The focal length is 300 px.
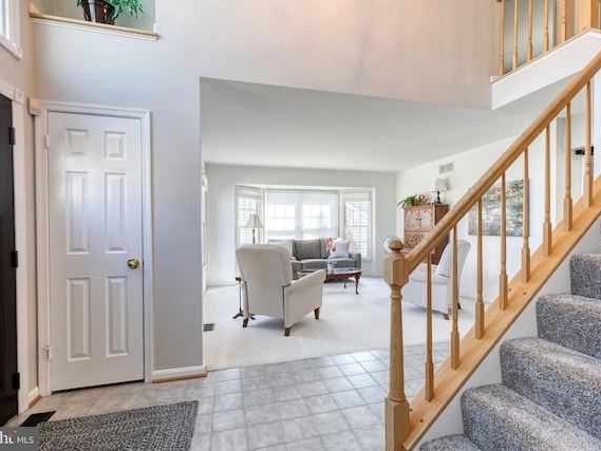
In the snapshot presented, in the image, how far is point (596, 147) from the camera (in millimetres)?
2171

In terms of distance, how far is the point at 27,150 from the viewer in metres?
2.03

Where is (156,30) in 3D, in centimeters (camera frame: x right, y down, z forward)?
(-110, -150, 231)

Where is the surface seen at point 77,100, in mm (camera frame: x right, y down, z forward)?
(-1619, -906, 2184)

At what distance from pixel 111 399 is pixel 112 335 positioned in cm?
43

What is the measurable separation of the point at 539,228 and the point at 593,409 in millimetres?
3410

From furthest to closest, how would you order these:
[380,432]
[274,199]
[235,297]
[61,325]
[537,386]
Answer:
1. [274,199]
2. [235,297]
3. [61,325]
4. [380,432]
5. [537,386]

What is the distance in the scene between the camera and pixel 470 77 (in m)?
2.95

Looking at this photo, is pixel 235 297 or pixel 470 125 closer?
pixel 470 125

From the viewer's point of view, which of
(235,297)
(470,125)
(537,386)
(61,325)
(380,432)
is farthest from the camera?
(235,297)

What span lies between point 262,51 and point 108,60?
1.17 metres

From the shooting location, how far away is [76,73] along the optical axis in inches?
85.8

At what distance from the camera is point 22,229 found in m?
1.95

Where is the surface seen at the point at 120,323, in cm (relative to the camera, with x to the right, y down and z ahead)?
(-136, 74, 227)

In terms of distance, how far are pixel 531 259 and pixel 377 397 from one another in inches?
52.5

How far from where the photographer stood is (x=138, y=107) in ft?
7.52

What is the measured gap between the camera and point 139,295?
2.30 meters

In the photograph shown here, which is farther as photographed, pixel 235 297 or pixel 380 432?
pixel 235 297

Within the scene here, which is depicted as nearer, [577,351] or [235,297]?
[577,351]

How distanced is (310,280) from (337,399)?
64.8 inches

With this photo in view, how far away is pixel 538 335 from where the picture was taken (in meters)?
1.40

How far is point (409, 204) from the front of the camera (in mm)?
5944

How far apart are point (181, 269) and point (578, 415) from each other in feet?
7.75
